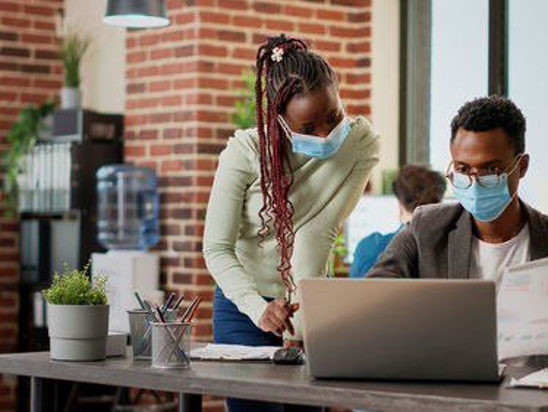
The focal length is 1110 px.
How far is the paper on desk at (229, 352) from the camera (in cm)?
241.8
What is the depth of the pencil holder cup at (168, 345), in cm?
223.6
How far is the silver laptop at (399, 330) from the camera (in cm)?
191.3
